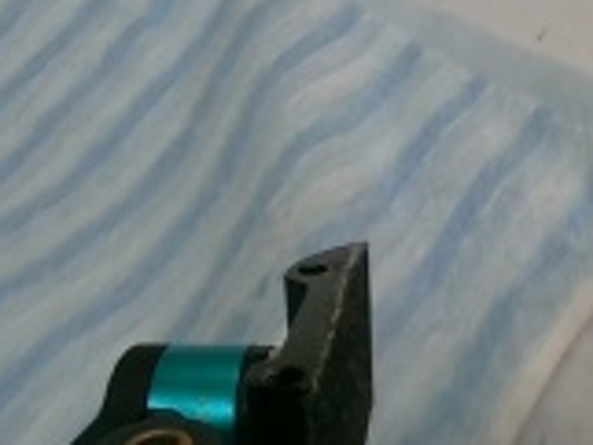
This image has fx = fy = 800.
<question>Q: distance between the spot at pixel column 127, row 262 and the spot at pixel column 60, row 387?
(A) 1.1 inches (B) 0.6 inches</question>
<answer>A</answer>
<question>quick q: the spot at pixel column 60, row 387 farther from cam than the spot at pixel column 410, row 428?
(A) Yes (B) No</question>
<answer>A</answer>
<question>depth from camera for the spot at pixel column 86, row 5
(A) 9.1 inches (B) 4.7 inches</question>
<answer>A</answer>
